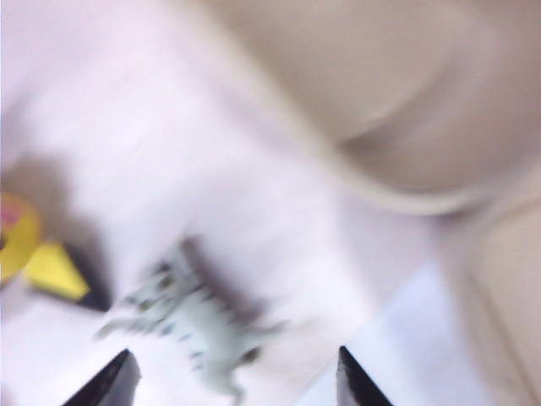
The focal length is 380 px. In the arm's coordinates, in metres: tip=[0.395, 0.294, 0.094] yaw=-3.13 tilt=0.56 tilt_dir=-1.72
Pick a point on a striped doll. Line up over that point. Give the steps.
Striped doll: at (199, 325)
Going straight down, the gripper lands at: (240, 294)
Offset right in the picture ≈ -0.016 m
Offset up in the picture ≈ -0.012 m
Picture right, in the arm's axes = (cos(yaw), sin(yaw)) = (cos(-3.13), sin(-3.13)) = (-1.000, -0.012)
Picture up, in the arm's axes = (-sin(yaw), cos(yaw)) = (0.012, -1.000)
Move = offset right × picture right + offset up × picture up = -0.016 × (-1.000, -0.012) + (-0.012) × (0.012, -1.000) = (0.016, 0.012) m
Goal = tip + move = (0.395, 0.294) + (0.016, 0.012) = (0.411, 0.306) m
Length of the move = √(0.016² + 0.012²) = 0.02000 m
Lined up to begin with (within 0.02 m)? 0.02000 ≥ 0.02, so no
